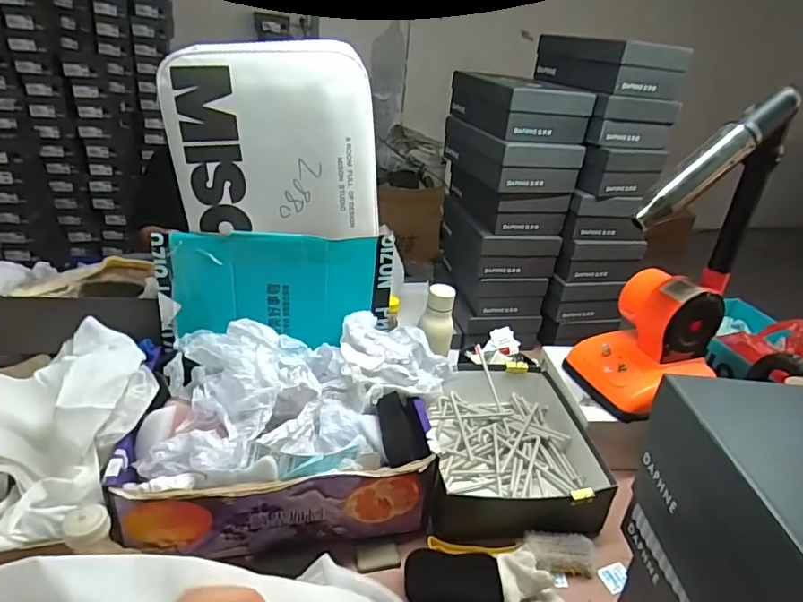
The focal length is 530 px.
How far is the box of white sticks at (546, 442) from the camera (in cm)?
88.9
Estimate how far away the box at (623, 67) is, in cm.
109.5
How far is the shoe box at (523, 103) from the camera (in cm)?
108.0
